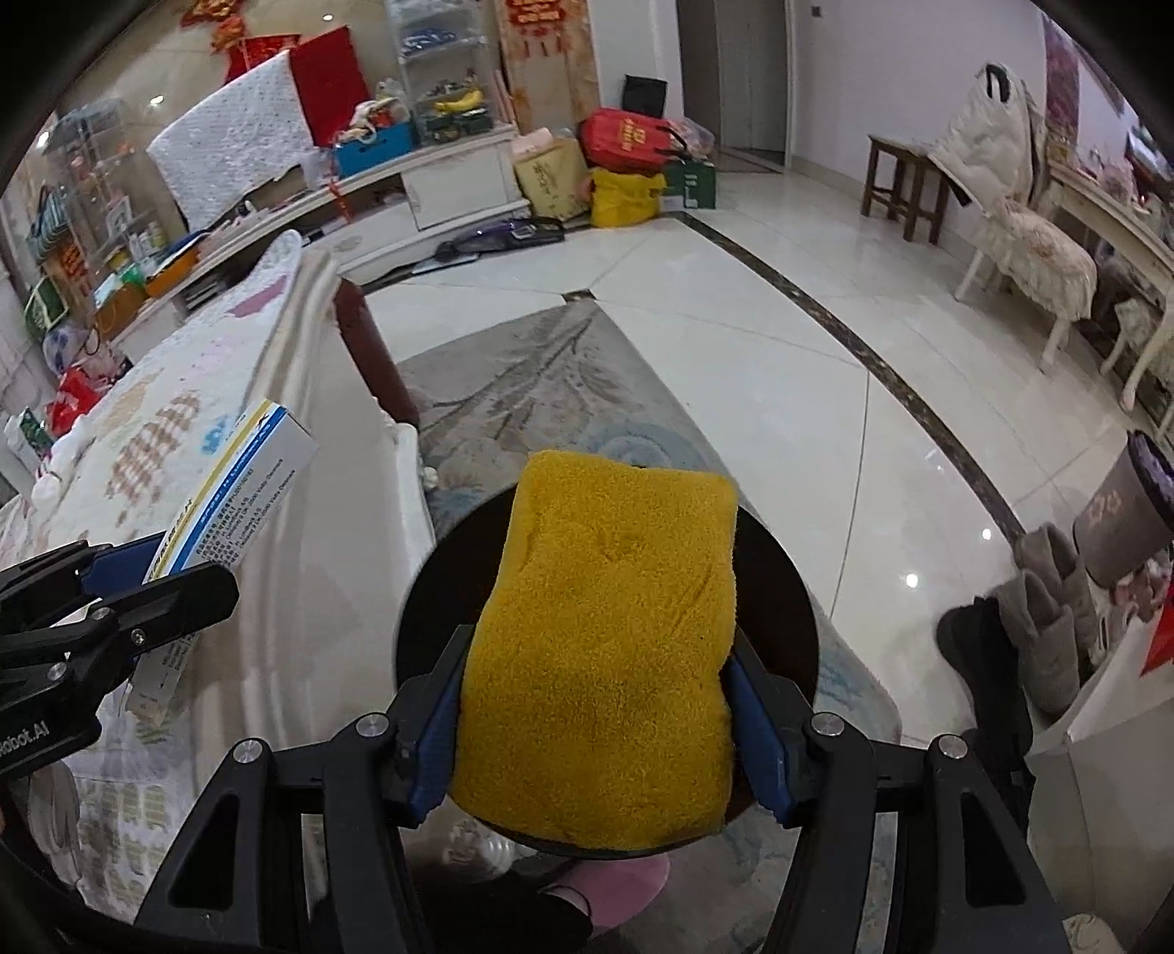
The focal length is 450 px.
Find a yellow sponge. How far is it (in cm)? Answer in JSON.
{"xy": [593, 737], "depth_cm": 8.8}
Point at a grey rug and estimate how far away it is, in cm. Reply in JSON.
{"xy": [560, 376], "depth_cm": 95.7}
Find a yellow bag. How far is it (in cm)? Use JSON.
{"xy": [625, 197], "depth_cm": 136.8}
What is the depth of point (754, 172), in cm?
206.6
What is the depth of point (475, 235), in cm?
140.0
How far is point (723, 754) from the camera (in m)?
0.087
